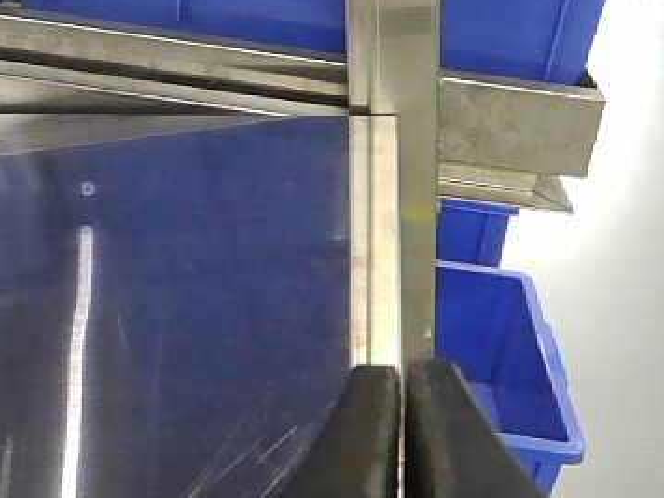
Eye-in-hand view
Distance from camera to the surface at 605,206: does it exceed 280 centimetres? Write 1 for yes and 0 for no. 0
Distance from camera to the surface at 217,323: does it exceed 20 centimetres? Write 1 for yes and 0 for no. 1
Distance from camera to the surface at 21,109: does it exceed 100 centimetres? Write 1 for yes and 0 for no. 0
Distance from camera to the surface at 32,12: does it exceed 100 centimetres? Write 1 for yes and 0 for no. 0
Distance from camera to the surface at 200,463: does it exceed 74 centimetres? Write 1 for yes and 0 for no. 0
Distance from camera to the surface at 523,202: does it exceed 100 centimetres? Write 1 for yes and 0 for no. 0
What depth would a depth sensor at the camera report for the surface at 650,250? Give it in cm. Tell me briefly. 205.0 centimetres from the camera.
